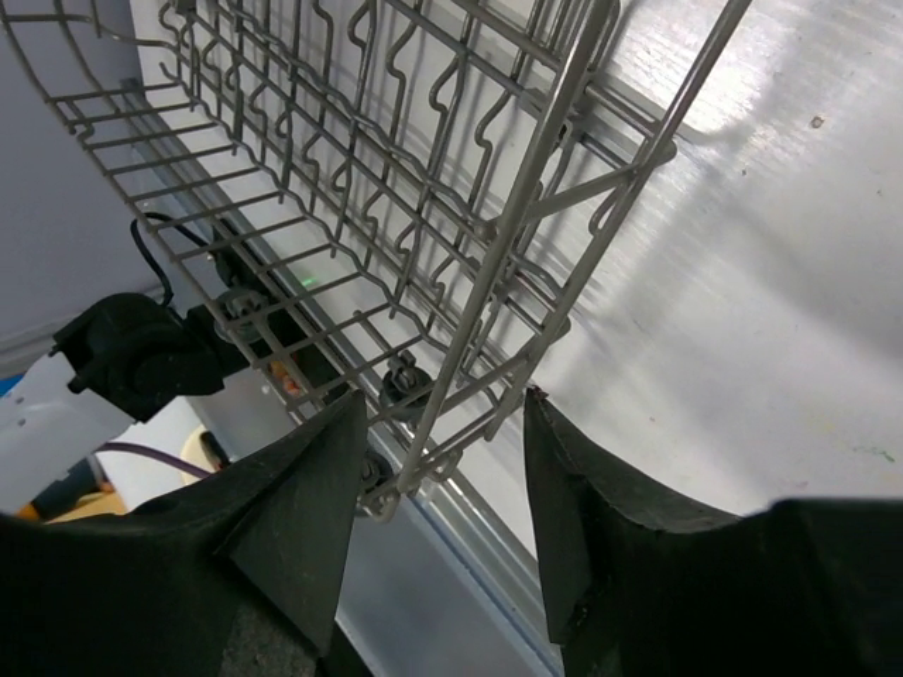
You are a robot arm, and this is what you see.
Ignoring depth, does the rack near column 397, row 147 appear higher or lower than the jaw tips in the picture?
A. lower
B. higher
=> B.
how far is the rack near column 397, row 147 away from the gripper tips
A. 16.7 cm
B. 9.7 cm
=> A.
